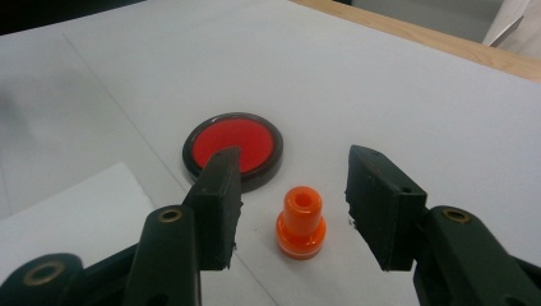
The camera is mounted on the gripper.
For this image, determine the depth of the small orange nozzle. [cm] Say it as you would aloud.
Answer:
thirteen centimetres
